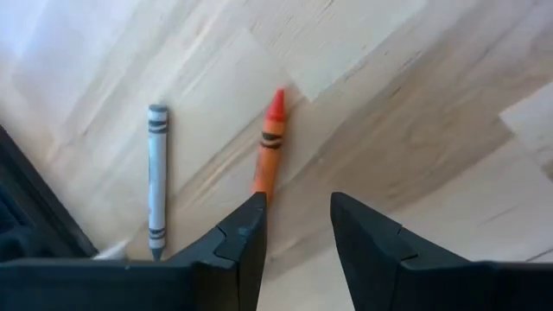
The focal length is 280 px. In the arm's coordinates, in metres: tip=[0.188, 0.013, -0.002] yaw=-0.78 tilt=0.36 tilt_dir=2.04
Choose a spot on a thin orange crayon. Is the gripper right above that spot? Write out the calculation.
Thin orange crayon: pixel (269, 144)
Spot straight below the gripper: (312, 195)
Offset right in the image ≈ -0.019 m
Offset up in the image ≈ 0.022 m
Image right, in the arm's axes = (cos(yaw), sin(yaw)) = (cos(-0.78), sin(-0.78)) = (0.711, -0.703)
Image up, in the arm's axes = (-sin(yaw), cos(yaw)) = (0.703, 0.711)
Move = offset right * image right + offset up * image up = -0.019 * (0.711, -0.703) + 0.022 * (0.703, 0.711) = (0.002, 0.029) m
Target = tip + move = (0.188, 0.013) + (0.002, 0.029) = (0.190, 0.042) m
Length of the move = sqrt(0.002^2 + 0.029^2) = 0.029 m
Lined up (within 0.02 m)? 0.029 >= 0.02, so no
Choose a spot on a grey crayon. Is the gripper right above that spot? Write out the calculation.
Grey crayon: pixel (155, 180)
Spot straight below the gripper: (312, 195)
Offset right in the image ≈ -0.083 m
Offset up in the image ≈ 0.000 m
Image right, in the arm's axes = (cos(yaw), sin(yaw)) = (cos(-0.78), sin(-0.78)) = (0.711, -0.703)
Image up, in the arm's axes = (-sin(yaw), cos(yaw)) = (0.703, 0.711)
Move = offset right * image right + offset up * image up = -0.083 * (0.711, -0.703) + 0.000 * (0.703, 0.711) = (-0.059, 0.058) m
Target = tip + move = (0.188, 0.013) + (-0.059, 0.058) = (0.129, 0.071) m
Length of the move = sqrt((-0.059)^2 + 0.058^2) = 0.083 m
Lined up (within 0.02 m)? 0.083 >= 0.02, so no
